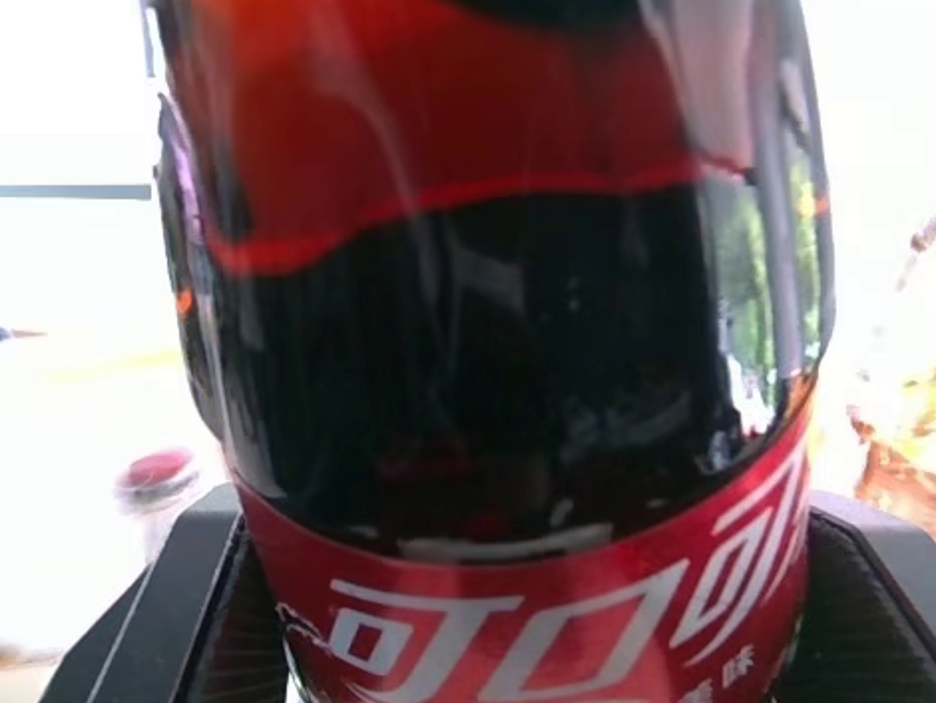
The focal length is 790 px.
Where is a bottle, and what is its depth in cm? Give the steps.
Location: (530, 632)
Edges: (226, 453), (803, 445)
Span in the image = √((803 − 226)² + (453 − 445)²) = 577 px
Real span ≈ 4.3 cm
Depth = focal length × real span / span in the image = 790 × 4.3 / 577 = 5.9 cm
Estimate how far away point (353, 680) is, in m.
0.06
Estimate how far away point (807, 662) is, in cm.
7.3
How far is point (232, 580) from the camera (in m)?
0.07
